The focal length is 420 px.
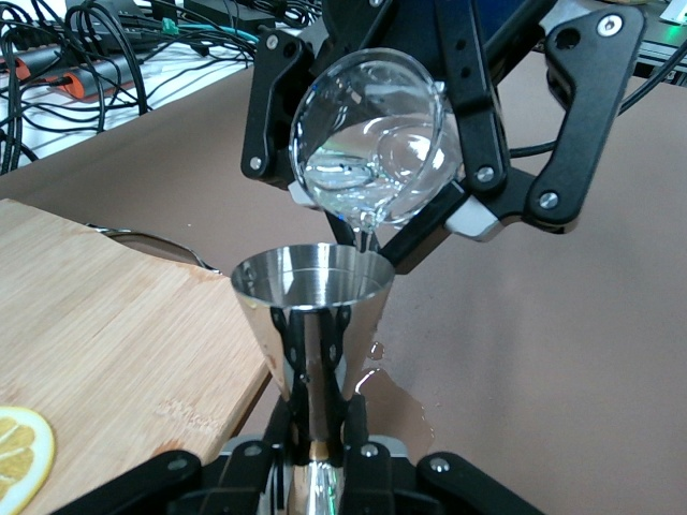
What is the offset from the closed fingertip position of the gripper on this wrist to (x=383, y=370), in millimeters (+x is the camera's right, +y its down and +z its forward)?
(33, 5, 91)

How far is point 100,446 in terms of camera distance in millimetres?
184

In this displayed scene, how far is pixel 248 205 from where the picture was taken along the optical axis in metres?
0.37

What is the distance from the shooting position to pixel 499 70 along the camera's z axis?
15.0cm

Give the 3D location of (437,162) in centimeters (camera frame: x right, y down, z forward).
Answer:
(3.1, -3.4, 14.2)

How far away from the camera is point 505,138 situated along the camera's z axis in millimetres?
146

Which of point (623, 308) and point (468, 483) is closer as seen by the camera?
point (468, 483)

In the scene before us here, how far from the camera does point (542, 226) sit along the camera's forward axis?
137 millimetres

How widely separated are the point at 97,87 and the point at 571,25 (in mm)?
504

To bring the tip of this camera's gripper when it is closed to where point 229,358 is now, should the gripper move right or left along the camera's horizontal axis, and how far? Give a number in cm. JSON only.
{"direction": "left", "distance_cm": 5.5}

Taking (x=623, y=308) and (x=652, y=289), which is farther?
(x=652, y=289)

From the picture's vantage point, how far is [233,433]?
0.679ft

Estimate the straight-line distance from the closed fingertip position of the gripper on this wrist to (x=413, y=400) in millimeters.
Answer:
94

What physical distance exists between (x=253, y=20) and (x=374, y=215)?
2.684 ft

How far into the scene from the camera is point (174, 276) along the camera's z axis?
26.9 cm

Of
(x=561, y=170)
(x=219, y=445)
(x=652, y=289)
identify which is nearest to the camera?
(x=561, y=170)

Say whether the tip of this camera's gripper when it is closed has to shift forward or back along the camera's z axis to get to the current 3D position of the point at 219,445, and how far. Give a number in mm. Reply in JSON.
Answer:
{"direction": "forward", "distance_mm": 31}

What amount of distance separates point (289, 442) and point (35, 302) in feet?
0.64

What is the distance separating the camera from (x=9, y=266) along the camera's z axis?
25.8 cm

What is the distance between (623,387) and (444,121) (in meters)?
0.24

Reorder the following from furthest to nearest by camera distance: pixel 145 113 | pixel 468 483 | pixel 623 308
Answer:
1. pixel 145 113
2. pixel 623 308
3. pixel 468 483

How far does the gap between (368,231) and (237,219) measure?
9.33 inches

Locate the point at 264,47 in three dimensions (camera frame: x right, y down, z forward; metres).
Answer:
(-0.036, -0.092, 0.178)

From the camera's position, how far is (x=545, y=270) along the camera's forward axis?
1.158 feet

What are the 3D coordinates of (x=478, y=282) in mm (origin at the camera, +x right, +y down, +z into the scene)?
(104, 16, 330)

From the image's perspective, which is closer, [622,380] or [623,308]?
[622,380]
